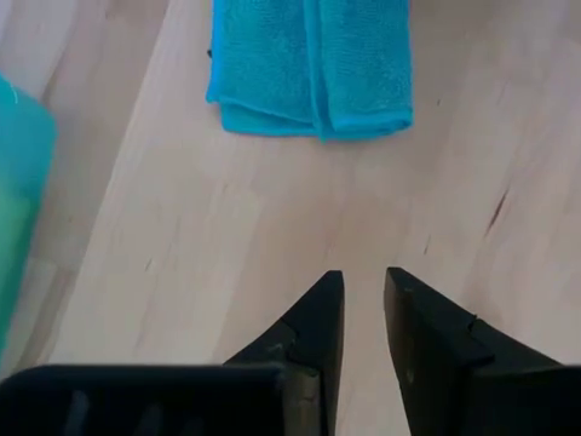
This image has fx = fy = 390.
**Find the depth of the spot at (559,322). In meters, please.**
Approx. 0.254 m.

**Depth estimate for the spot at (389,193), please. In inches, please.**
Approx. 9.8 in.

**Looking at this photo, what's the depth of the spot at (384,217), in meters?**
Approx. 0.249 m.

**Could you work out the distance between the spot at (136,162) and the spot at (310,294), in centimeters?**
Approx. 19.2 cm.

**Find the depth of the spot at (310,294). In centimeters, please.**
Approx. 8.8 cm.

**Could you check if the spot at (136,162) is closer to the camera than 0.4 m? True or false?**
True.

